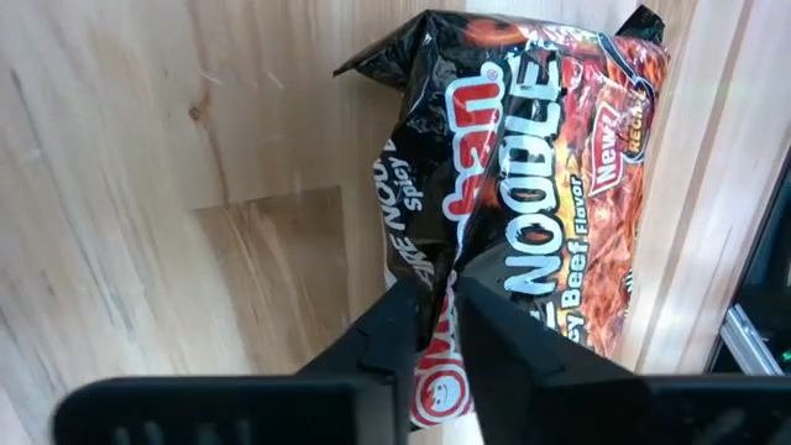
* **lateral correction for the dark Maruchan noodle packet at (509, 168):** 0.7 inches to the right
